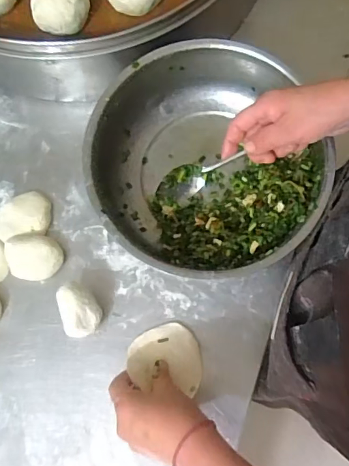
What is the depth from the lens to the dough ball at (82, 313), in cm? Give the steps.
Opposite edges: (77, 283), (77, 338)
Actual size across the view: about 5.9 cm
Size in the image = 338 - 283 = 55 px
Focal length: about 460 px
Distance = focal length * actual size / size in the image = 460 * 5.9 / 55 = 49.3 cm
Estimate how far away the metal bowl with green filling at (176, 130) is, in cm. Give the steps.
Opposite edges: (83, 159), (335, 159)
Actual size across the view: about 28.1 cm
Size in the image = 335 - 83 = 252 px
Distance = focal length * actual size / size in the image = 460 * 28.1 / 252 = 51.3 cm
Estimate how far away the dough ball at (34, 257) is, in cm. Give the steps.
Opposite edges: (4, 256), (64, 256)
Actual size across the view: about 6.8 cm
Size in the image = 64 - 4 = 60 px
Distance = focal length * actual size / size in the image = 460 * 6.8 / 60 = 52.1 cm
